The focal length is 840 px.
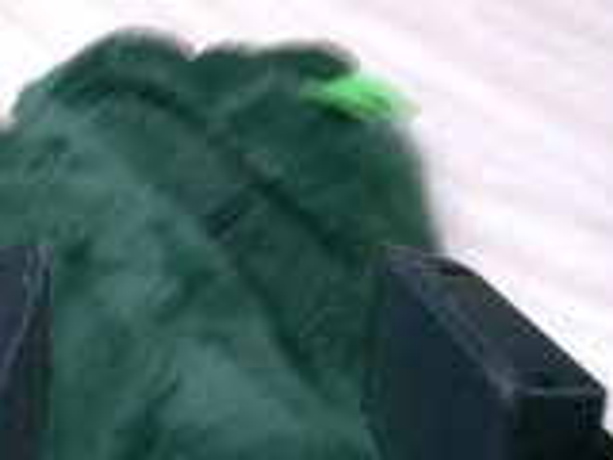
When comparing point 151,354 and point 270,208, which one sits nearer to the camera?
point 151,354

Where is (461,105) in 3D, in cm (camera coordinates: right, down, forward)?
(4.4, -3.7, 26.3)

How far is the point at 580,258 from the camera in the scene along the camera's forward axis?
0.770ft

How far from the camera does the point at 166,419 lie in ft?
0.489

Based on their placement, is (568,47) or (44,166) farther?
(568,47)

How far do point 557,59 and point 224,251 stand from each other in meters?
0.144

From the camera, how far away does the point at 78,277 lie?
165 millimetres

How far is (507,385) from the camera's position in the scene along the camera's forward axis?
0.254 feet

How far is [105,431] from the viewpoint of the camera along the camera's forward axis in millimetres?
148

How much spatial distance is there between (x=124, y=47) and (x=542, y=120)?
0.124 m

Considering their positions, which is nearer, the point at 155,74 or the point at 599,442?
the point at 599,442

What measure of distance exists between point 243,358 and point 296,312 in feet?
0.084

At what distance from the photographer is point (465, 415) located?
8.4cm

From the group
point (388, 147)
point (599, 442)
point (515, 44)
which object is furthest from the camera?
point (515, 44)

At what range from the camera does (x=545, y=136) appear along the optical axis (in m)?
0.259

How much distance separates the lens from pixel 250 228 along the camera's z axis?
18.9 cm

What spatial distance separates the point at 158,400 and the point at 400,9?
180mm

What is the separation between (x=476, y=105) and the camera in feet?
0.866

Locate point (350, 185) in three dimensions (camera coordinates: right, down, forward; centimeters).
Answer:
(0.9, -1.0, 19.3)

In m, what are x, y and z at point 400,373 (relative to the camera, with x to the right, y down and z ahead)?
(0.010, 0.016, 0.098)

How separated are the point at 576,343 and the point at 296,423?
0.097 meters

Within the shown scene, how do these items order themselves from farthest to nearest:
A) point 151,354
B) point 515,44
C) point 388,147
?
point 515,44 → point 388,147 → point 151,354

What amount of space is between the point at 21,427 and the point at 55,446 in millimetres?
73
